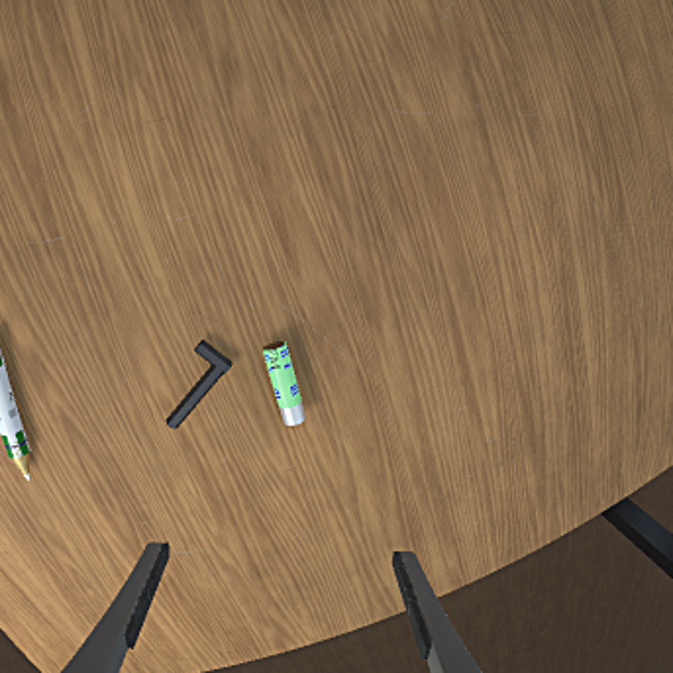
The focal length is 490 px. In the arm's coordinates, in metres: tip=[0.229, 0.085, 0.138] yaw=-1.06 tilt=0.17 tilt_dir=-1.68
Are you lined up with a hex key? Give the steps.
Hex key: pixel (203, 385)
Where the gripper would land: (250, 374)
Error right in the picture ≈ -0.029 m
Error up in the picture ≈ -0.004 m
Picture right, in the arm's axes = (cos(yaw), sin(yaw)) = (cos(-1.06), sin(-1.06)) = (0.489, -0.872)
Picture up, in the arm's axes = (-sin(yaw), cos(yaw)) = (0.872, 0.489)
Move = error right × picture right + error up × picture up = -0.029 × (0.489, -0.872) + (-0.004) × (0.872, 0.489) = (-0.018, 0.023) m
Target = tip + move = (0.229, 0.085) + (-0.018, 0.023) = (0.211, 0.108) m
Distance to move = √((-0.018)² + 0.023²) = 0.029 m
Lined up (within 0.02 m)? 0.029 ≥ 0.02, so no
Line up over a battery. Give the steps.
Battery: pixel (285, 383)
Where the gripper would land: (250, 374)
Error right in the picture ≈ 0.020 m
Error up in the picture ≈ -0.001 m
Picture right, in the arm's axes = (cos(yaw), sin(yaw)) = (cos(-1.06), sin(-1.06)) = (0.489, -0.872)
Picture up, in the arm's axes = (-sin(yaw), cos(yaw)) = (0.872, 0.489)
Move = error right × picture right + error up × picture up = 0.020 × (0.489, -0.872) + (-0.001) × (0.872, 0.489) = (0.009, -0.018) m
Target = tip + move = (0.229, 0.085) + (0.009, -0.018) = (0.238, 0.067) m
Distance to move = √(0.009² + (-0.018)²) = 0.02012 m
Lined up before moving (within 0.02 m)? 0.02012 ≥ 0.02, so no
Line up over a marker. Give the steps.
Marker: pixel (4, 403)
Where the gripper would land: (250, 374)
Error right in the picture ≈ -0.155 m
Error up in the picture ≈ -0.016 m
Picture right, in the arm's axes = (cos(yaw), sin(yaw)) = (cos(-1.06), sin(-1.06)) = (0.489, -0.872)
Picture up, in the arm's axes = (-sin(yaw), cos(yaw)) = (0.872, 0.489)
Move = error right × picture right + error up × picture up = -0.155 × (0.489, -0.872) + (-0.016) × (0.872, 0.489) = (-0.090, 0.127) m
Target = tip + move = (0.229, 0.085) + (-0.090, 0.127) = (0.139, 0.212) m
Distance to move = √((-0.090)² + 0.127²) = 0.156 m
Lined up before moving (within 0.02 m)? 0.156 ≥ 0.02, so no
